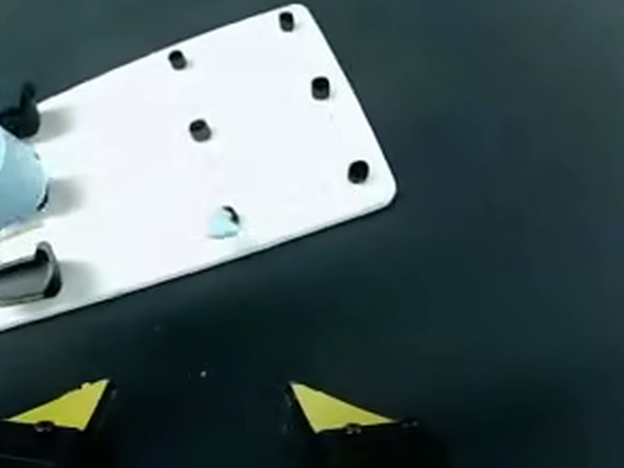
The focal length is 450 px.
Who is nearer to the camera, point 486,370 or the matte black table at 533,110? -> point 486,370
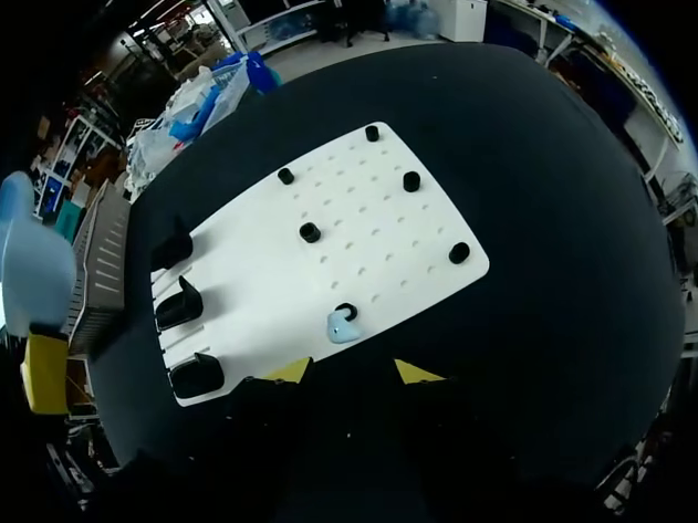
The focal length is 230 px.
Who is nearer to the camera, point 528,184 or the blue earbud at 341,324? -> the blue earbud at 341,324
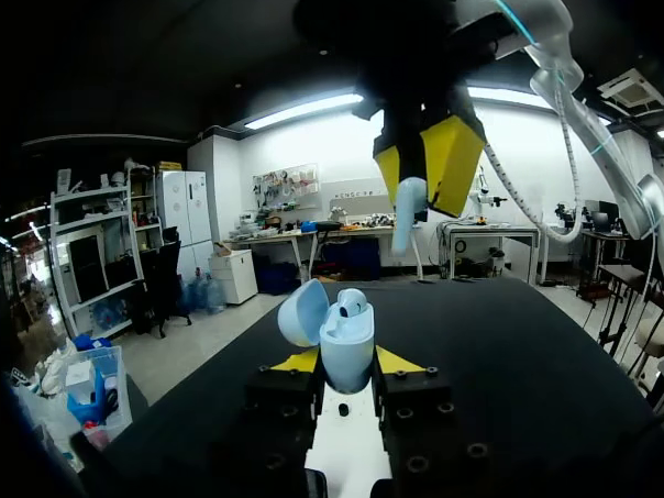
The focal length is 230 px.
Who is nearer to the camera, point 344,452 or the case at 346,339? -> the case at 346,339
